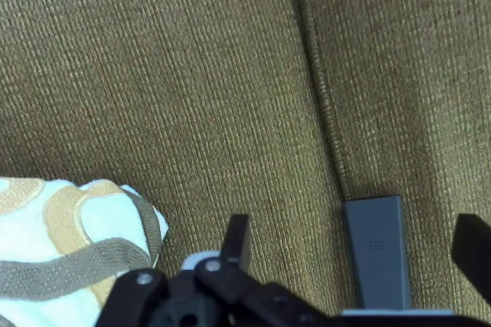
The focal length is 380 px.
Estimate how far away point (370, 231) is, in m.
0.300
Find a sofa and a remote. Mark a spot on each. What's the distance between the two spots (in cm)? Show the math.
Sofa: at (213, 129), depth: about 29.9 cm
Remote: at (378, 253), depth: about 30.1 cm
Offset across the image: about 16.3 cm
Depth offset = 30.1 - 29.9 = 0.2 cm
Distance = sqrt(offset across the image^2 + depth offset^2) = sqrt(16.3^2 + 0.2^2) = 16.3 cm
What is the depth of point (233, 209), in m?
0.307
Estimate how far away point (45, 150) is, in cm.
30.0
